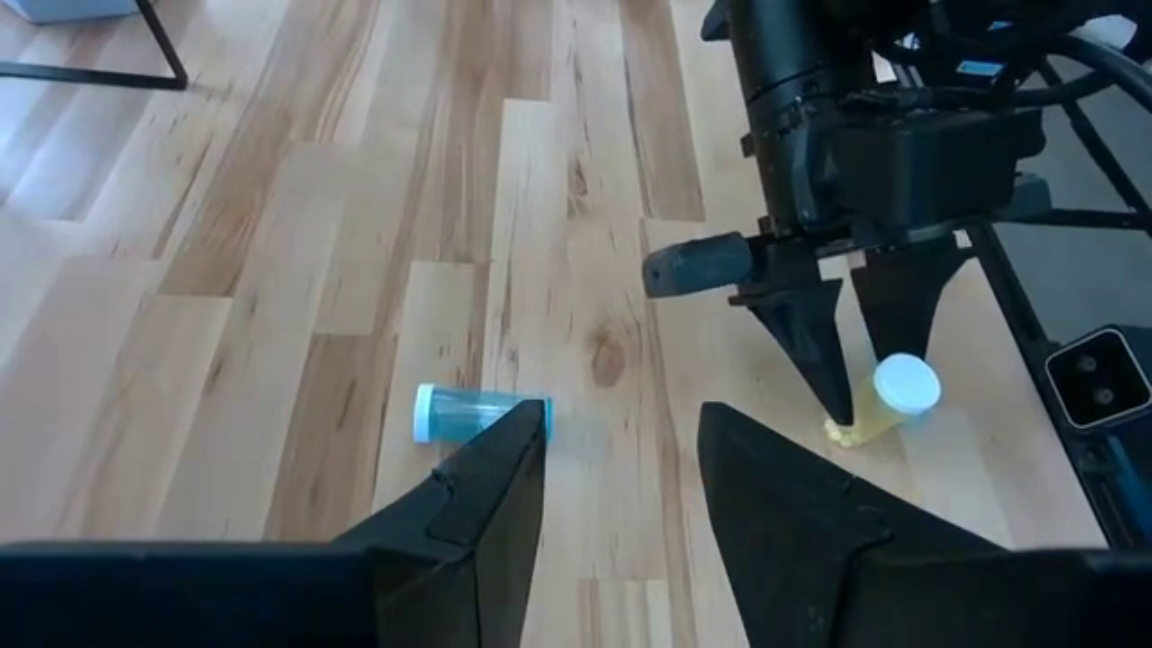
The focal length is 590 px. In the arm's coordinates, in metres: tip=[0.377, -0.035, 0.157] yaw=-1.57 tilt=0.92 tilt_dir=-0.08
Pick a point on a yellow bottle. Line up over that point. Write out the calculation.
Yellow bottle: pixel (897, 395)
Going straight down, the gripper lands at: (564, 584)
Error right in the picture ≈ 0.137 m
Error up in the picture ≈ 0.068 m
Picture right, in the arm's axes = (cos(yaw), sin(yaw)) = (cos(-1.57), sin(-1.57)) = (0.001, -1.000)
Picture up, in the arm's axes = (-sin(yaw), cos(yaw)) = (1.000, 0.001)
Move = error right * picture right + error up * picture up = 0.137 * (0.001, -1.000) + 0.068 * (1.000, 0.001) = (0.068, -0.137) m
Goal = tip + move = (0.377, -0.035) + (0.068, -0.137) = (0.445, -0.172) m
Length of the move = sqrt(0.068^2 + (-0.137)^2) = 0.153 m
Lined up to begin with (within 0.02 m)? 0.153 >= 0.02, so no
